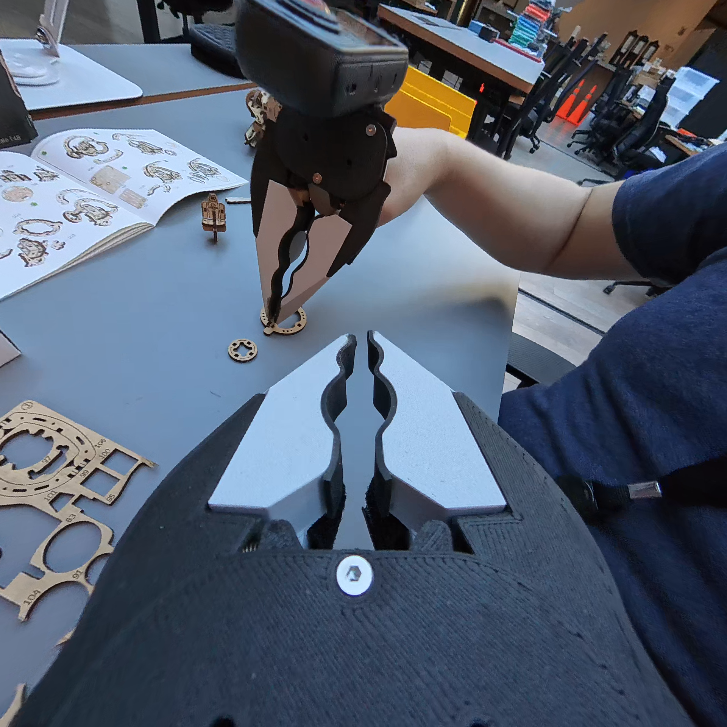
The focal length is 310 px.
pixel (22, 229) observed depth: 24 centimetres.
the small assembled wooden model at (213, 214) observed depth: 29 centimetres.
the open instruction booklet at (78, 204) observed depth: 27 centimetres.
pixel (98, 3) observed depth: 254 centimetres.
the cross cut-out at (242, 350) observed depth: 25 centimetres.
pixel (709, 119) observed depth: 363 centimetres.
